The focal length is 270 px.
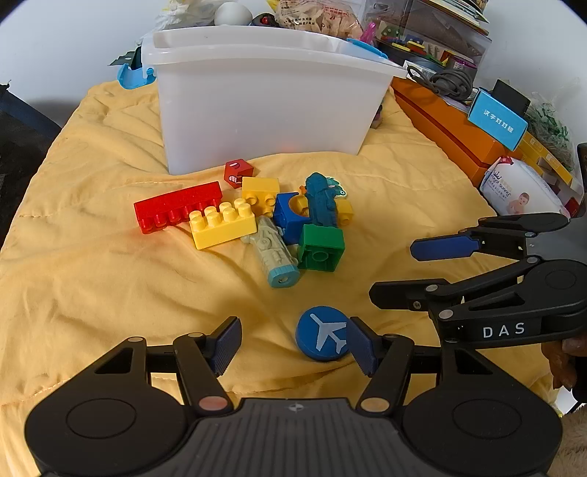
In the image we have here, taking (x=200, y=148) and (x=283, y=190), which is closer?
(x=200, y=148)

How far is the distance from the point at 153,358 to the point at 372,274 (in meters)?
0.17

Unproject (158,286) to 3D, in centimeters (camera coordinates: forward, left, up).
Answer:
(17.1, 9.1, -1.7)

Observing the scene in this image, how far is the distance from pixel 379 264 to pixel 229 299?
12.5 cm

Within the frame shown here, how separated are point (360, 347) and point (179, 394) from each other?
0.334 ft

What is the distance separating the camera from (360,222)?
0.824 ft

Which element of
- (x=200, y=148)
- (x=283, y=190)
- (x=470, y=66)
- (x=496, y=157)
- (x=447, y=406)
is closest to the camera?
(x=447, y=406)

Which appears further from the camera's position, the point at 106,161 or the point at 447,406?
the point at 106,161

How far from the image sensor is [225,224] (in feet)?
0.62

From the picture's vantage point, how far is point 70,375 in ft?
0.39

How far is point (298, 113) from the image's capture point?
23.7 cm

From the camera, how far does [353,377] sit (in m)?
0.16

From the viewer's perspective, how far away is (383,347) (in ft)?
0.32

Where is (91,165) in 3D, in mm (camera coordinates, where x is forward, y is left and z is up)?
(226, 219, 105)

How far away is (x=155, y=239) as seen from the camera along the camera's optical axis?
0.639ft

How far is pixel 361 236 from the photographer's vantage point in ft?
0.79

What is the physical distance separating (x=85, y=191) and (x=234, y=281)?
18.2cm

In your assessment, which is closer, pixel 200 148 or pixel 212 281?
pixel 212 281

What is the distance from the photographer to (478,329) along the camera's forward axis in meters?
0.09

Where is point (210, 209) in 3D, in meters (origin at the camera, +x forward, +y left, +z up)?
(0.194, 0.061, 0.039)

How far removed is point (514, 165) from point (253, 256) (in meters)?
0.42

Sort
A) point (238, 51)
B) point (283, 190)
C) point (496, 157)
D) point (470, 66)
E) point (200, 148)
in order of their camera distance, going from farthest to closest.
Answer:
point (470, 66)
point (496, 157)
point (283, 190)
point (200, 148)
point (238, 51)

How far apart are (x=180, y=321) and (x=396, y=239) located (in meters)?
0.20
